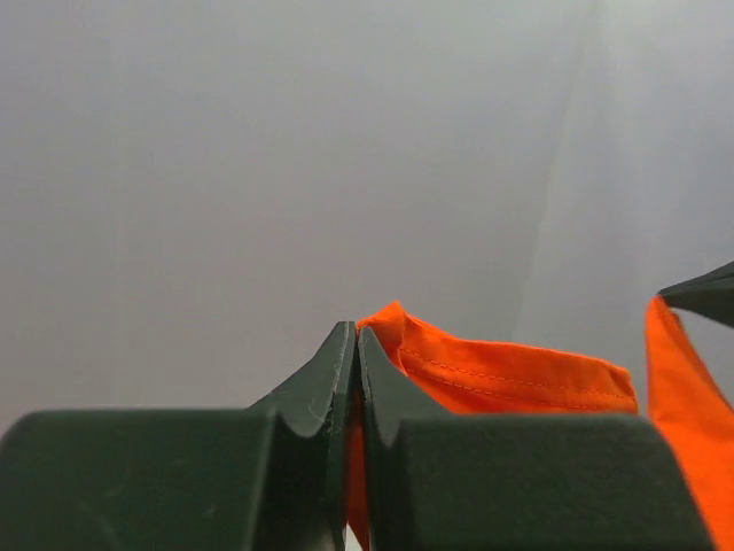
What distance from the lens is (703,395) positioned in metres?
0.375

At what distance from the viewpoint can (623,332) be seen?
0.841 metres

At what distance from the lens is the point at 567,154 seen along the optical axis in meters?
0.923

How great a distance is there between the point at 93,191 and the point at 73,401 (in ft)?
0.920

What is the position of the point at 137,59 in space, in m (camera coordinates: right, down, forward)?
(-0.267, -0.267, 0.538)

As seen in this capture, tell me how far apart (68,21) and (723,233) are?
0.954 m

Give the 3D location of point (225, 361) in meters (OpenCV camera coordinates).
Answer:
(-0.205, 0.126, 0.696)

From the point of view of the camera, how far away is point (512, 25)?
2.692 ft

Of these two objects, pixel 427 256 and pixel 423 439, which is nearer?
pixel 423 439

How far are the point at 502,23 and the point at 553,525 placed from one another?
3.113 ft

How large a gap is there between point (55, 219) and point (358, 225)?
429mm

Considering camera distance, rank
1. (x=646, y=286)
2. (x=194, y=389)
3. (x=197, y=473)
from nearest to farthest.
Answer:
(x=197, y=473), (x=194, y=389), (x=646, y=286)

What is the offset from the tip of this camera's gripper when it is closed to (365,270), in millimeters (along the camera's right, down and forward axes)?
(14, -34, 642)

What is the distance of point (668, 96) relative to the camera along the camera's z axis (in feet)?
2.510

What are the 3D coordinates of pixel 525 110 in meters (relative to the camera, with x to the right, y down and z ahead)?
(0.335, -0.337, 0.892)

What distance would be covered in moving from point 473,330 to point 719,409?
0.617 m

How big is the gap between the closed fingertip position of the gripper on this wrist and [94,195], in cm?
53.0

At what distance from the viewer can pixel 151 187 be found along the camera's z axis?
58.1 cm

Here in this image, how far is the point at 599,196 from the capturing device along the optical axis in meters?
0.870

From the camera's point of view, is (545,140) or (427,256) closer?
(427,256)

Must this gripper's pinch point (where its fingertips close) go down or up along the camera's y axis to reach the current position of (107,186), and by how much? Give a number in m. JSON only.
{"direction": "up", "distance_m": 0.134}

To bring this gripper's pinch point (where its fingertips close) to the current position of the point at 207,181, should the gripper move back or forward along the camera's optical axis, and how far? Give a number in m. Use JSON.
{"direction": "forward", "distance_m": 0.466}

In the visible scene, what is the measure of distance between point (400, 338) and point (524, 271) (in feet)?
3.087

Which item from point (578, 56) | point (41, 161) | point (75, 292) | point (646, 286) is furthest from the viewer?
point (578, 56)

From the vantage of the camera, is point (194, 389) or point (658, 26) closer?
point (194, 389)

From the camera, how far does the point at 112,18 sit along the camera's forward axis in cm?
51.7

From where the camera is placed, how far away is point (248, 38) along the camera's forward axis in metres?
0.599
